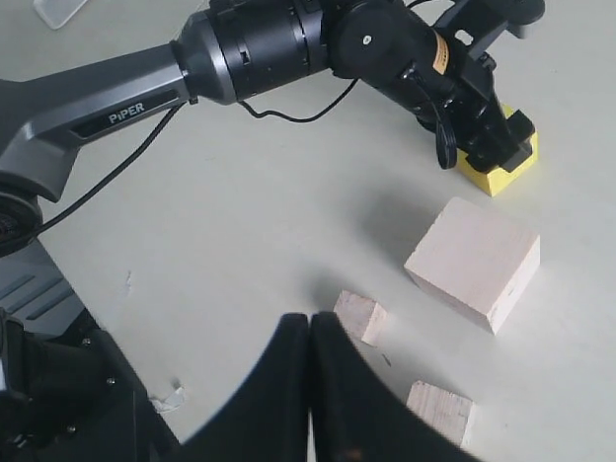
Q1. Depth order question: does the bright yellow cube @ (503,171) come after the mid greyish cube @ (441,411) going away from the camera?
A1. Yes

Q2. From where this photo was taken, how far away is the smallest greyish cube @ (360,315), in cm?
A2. It's 48.0 cm away.

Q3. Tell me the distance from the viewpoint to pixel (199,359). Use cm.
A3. Approximately 58.5 cm.

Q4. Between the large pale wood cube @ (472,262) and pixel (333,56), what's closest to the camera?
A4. Pixel (333,56) is nearer.

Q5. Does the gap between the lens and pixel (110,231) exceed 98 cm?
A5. No

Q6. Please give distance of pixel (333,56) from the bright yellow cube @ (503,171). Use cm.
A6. About 23.3 cm.

